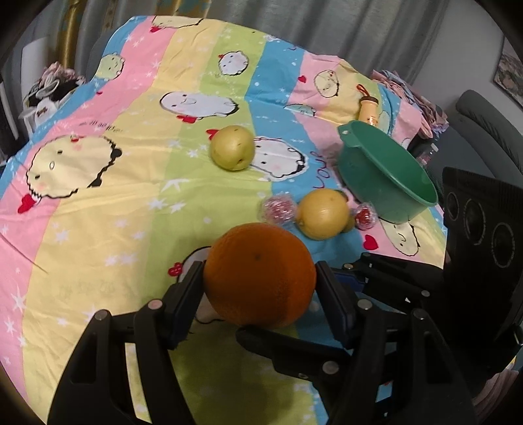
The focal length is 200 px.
In the camera view, which way is the green pear-like fruit located at [233, 148] from the green plastic bowl located at [380, 173]: left or right?
1. right 2. left
Answer:
2.
Would the green pear-like fruit located at [233, 148] be too wide for fingers opened to 4 centimetres?
1. No 2. Yes
Answer:
2.
To be at the large orange located at [258, 272], must the green plastic bowl located at [380, 173] go farther from the camera or closer to it?
1. closer 2. farther
Answer:
1.
Which direction, right or left, gets the small bottle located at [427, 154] over to the large orange located at [258, 272]?
1. right 2. left
Answer:
2.
To drag the green plastic bowl located at [380, 173] across to the large orange located at [258, 272], does it go up or down in the image?
1. up 2. down
Answer:
2.
Does moving the green plastic bowl located at [380, 173] to where the small bottle is mean moving it farther from the camera or closer to the camera?
1. farther 2. closer
Answer:
1.
Toward the small bottle in the image: is the large orange located at [258, 272] moved up or down?
1. up 2. down
Answer:
1.
i need to know: does the green pear-like fruit located at [233, 148] go farther from the camera or closer to the camera when it's moved to the large orange located at [258, 272]?
1. closer 2. farther
Answer:
1.
